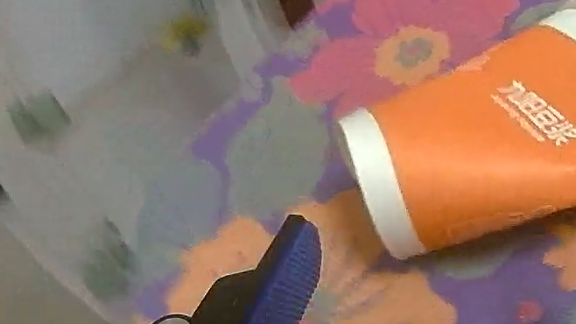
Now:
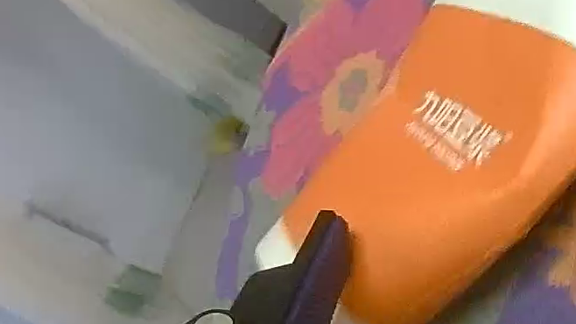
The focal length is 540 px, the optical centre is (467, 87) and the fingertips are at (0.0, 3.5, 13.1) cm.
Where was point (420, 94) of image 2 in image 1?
[507, 79]
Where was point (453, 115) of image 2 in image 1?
[537, 105]
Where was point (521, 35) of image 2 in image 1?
out of view
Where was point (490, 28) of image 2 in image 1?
out of view
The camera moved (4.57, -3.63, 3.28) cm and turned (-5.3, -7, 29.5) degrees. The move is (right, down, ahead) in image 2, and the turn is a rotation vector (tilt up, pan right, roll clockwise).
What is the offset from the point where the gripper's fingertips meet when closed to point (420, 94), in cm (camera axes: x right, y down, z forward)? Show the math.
Same point in image 1: (507, 79)
Lens distortion: small
Without the rotation = (507, 79) rotated by (5.3, 7, -29.5) degrees = (550, -6)
Shift in x = 550 - 420 = 130 px
Pixels from centre = 550 - 467 = 83 px
Depth = (focal length · move right - pixels from centre · move ahead) / shift = (540 · 4.57 - 83 · 3.28) / 130 = (2467.8 - 272.24) / 130 = 2195.56 / 130 = 16.9 cm
Right of the camera = (x - centre x) · depth / focal length = (420 - 467) · 16.9 / 540 = -1.5 cm
Down from the camera = (y - centre y) · depth / focal length = (94 - 87) · 16.9 / 540 = 0.2 cm
From the fingertips = (right, down, depth) - fingertips = (-1.5, 0.2, 16.9) - (0.0, 3.5, 13.1) = (-1.5, -3.3, 3.8) cm
Between the fingers? no
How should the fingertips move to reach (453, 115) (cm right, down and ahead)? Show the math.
Same point in image 1: (537, 105)
Lens distortion: small
Without the rotation = (537, 105) rotated by (5.3, 7, -29.5) degrees = (590, 2)
Shift in x = 590 - 453 = 137 px
Pixels from centre = 590 - 467 = 123 px
Depth = (focal length · move right - pixels from centre · move ahead) / shift = (540 · 4.57 - 123 · 3.28) / 137 = (2467.8 - 403.44) / 137 = 2064.36 / 137 = 15.1 cm
Right of the camera = (x - centre x) · depth / focal length = (453 - 467) · 15.1 / 540 = -0.4 cm
Down from the camera = (y - centre y) · depth / focal length = (115 - 87) · 15.1 / 540 = 0.8 cm
From the fingertips = (right, down, depth) - fingertips = (-0.4, 0.8, 15.1) - (0.0, 3.5, 13.1) = (-0.4, -2.7, 2.0) cm
Between the fingers? no
